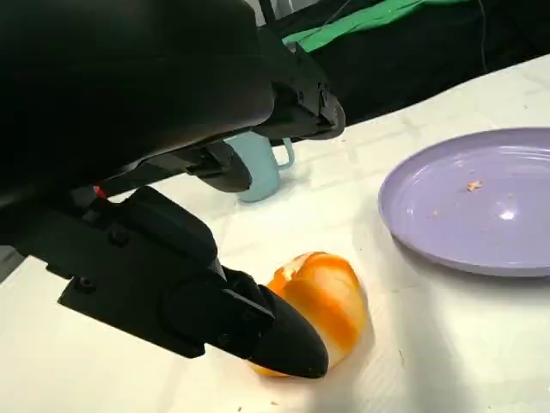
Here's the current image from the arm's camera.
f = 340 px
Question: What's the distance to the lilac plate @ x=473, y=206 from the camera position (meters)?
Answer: 0.30 m

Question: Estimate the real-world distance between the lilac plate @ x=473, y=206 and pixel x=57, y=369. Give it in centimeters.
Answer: 42 cm

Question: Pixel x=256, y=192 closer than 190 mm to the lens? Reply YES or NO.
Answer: NO

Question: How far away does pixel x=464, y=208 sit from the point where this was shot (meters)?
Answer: 0.30 m

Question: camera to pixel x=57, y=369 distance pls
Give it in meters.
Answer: 0.32 m

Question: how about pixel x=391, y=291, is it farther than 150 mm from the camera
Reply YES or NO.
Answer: YES

